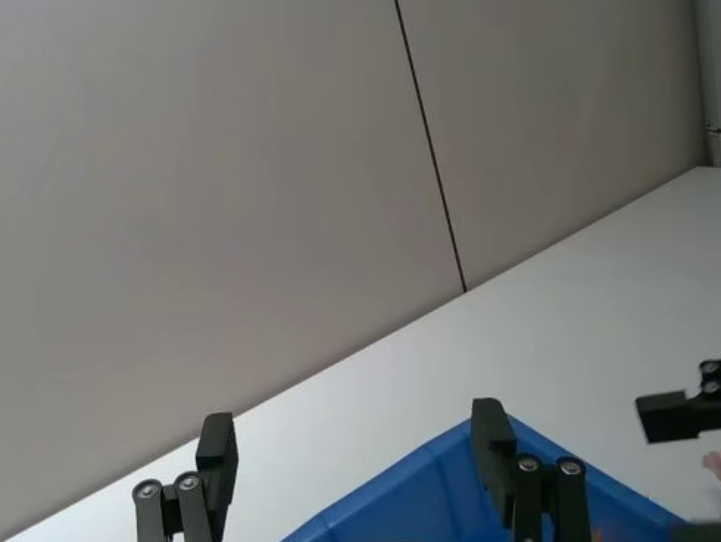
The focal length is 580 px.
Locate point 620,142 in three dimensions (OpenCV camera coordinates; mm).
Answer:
(330, -165, 749)

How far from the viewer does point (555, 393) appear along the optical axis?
0.469 metres

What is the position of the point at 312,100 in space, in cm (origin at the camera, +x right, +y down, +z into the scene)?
(-4.4, -15.7, 52.5)

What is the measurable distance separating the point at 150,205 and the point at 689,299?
48.1 centimetres

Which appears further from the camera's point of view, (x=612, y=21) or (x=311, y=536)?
(x=612, y=21)

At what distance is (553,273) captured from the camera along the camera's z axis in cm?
65.5

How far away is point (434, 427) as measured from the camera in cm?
46.4

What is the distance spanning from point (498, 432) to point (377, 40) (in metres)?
0.469

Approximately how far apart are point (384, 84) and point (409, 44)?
0.049m

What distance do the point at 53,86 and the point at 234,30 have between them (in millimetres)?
155

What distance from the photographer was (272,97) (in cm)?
50.6

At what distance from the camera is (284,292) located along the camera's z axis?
0.547m

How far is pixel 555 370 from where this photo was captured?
497 millimetres

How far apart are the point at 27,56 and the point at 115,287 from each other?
0.620 feet

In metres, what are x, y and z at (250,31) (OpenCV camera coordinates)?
(-0.095, -0.208, 0.485)

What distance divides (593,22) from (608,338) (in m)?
0.391

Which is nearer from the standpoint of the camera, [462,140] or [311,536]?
[311,536]

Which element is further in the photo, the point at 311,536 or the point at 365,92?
the point at 365,92

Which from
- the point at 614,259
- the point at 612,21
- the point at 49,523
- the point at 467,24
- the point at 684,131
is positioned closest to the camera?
the point at 49,523

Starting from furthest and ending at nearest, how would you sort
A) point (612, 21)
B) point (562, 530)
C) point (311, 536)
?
point (612, 21) > point (311, 536) > point (562, 530)

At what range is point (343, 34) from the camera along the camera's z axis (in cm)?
52.9

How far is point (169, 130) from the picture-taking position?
0.466 metres

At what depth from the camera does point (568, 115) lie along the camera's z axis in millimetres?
693
